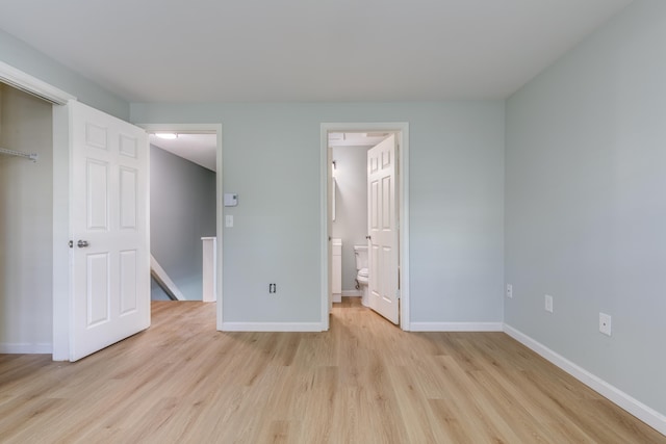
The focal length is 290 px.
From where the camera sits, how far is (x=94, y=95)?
247cm

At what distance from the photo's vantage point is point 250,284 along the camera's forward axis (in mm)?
2842

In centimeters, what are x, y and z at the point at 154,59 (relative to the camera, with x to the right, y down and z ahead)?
(-128, -117, 211)

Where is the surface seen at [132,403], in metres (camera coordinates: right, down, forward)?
(-1.15, 1.04, 1.68)

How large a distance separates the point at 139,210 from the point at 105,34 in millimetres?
1486

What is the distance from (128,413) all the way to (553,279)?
2.88 meters

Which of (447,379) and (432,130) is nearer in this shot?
(447,379)

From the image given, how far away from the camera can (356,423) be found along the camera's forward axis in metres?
1.50

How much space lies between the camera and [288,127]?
2.85 metres

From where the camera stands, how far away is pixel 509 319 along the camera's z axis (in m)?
2.72

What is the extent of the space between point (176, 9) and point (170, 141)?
10.4 ft

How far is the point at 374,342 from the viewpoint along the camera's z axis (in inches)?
100

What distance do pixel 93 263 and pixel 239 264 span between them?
3.69ft

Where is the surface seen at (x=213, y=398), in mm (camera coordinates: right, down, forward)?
(-701, 1041, 1729)

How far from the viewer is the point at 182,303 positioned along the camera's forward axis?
393cm

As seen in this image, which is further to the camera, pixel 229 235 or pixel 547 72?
pixel 229 235

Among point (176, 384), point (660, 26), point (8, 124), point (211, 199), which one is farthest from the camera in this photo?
point (211, 199)

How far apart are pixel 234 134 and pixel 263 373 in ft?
6.96

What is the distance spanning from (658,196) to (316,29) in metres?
2.03

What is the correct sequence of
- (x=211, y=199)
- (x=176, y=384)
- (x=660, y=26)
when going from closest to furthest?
(x=660, y=26) → (x=176, y=384) → (x=211, y=199)

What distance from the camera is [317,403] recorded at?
5.48 ft

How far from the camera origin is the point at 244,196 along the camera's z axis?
285 cm
